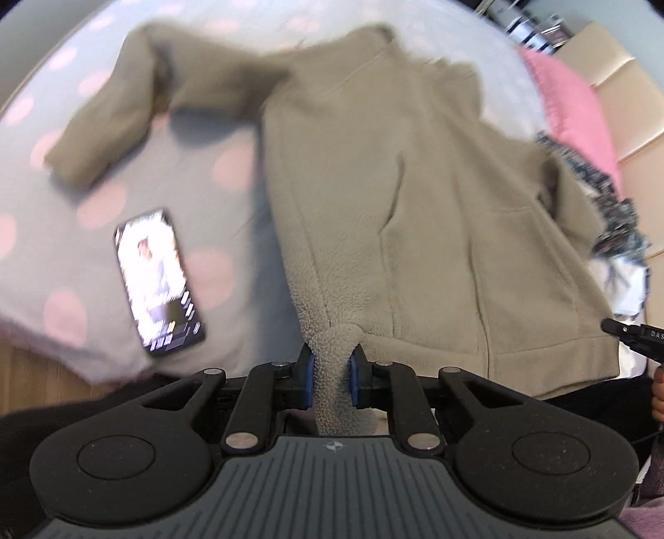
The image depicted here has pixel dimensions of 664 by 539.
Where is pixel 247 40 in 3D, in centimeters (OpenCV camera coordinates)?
(-16.6, -45.3, 45.0)

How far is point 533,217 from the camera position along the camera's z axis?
0.366 metres

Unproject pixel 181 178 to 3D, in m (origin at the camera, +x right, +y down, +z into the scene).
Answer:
(-0.190, -0.123, 0.339)

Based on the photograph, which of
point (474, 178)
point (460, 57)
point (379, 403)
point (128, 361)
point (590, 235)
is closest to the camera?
point (379, 403)

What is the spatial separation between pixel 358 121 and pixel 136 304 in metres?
0.333

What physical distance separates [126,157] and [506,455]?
453 mm

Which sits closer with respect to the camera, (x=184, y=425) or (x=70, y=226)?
(x=184, y=425)

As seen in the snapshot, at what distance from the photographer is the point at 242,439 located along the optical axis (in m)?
0.060

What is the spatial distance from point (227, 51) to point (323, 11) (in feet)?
1.668

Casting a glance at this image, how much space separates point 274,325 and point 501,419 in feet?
0.962

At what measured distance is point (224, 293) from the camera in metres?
0.324

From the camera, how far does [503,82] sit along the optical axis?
0.776 metres

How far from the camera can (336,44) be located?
395mm

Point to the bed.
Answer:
[199, 207]

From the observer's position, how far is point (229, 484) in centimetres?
4.7

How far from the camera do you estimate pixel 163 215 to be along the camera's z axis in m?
0.312

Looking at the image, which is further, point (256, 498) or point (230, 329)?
point (230, 329)

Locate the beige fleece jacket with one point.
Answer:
(415,199)

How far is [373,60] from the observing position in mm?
409
